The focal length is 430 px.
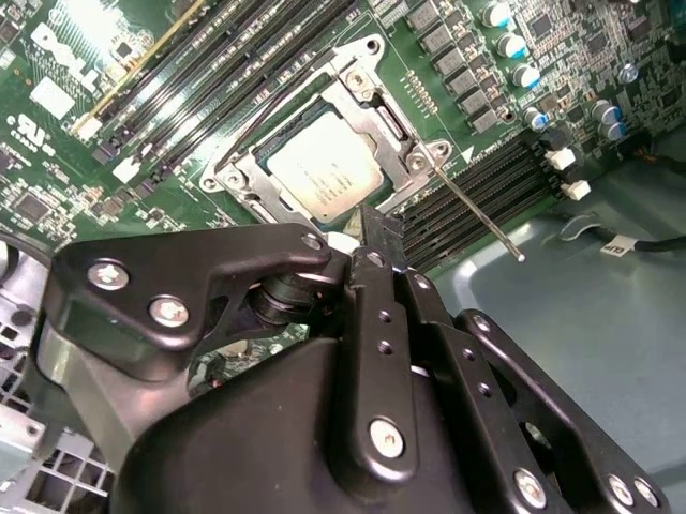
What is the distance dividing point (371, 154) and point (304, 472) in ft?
0.492

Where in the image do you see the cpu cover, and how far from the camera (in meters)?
[354,87], 0.172 meters

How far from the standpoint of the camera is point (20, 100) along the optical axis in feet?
0.565

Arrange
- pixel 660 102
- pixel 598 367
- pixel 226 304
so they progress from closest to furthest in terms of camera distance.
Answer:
pixel 226 304 < pixel 598 367 < pixel 660 102

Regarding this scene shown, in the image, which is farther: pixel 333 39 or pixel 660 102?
pixel 660 102

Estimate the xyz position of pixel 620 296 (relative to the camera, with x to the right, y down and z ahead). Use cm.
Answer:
(11.3, 1.7, 17.1)

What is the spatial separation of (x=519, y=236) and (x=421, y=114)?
8.8cm

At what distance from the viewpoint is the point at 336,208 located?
0.201 m

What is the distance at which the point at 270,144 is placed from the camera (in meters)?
0.185

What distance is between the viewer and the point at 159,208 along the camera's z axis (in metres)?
0.204

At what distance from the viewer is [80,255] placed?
0.230 ft

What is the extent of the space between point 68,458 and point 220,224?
0.520 feet

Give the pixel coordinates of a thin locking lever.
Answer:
[477,209]

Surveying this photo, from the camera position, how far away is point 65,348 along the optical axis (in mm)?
68

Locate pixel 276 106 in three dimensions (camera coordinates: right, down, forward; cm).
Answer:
(-2.8, -6.3, 17.9)

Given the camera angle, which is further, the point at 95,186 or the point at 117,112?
the point at 95,186

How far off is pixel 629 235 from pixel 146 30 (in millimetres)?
216

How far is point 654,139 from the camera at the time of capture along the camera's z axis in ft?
0.649

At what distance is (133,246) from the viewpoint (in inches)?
3.08
